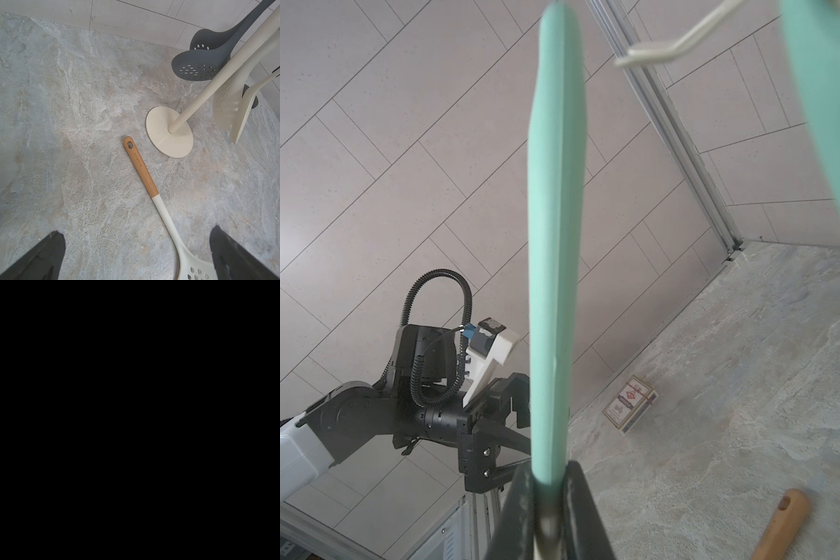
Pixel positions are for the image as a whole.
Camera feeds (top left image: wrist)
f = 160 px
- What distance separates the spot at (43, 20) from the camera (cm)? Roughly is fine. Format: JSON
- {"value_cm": 39}
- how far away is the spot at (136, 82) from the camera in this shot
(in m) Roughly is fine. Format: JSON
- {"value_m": 0.43}
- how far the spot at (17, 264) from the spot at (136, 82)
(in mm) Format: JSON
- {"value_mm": 412}
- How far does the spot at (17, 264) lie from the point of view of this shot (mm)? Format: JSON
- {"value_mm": 65}
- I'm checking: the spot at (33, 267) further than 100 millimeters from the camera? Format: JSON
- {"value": false}
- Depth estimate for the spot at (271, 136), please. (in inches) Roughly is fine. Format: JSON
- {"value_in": 24}
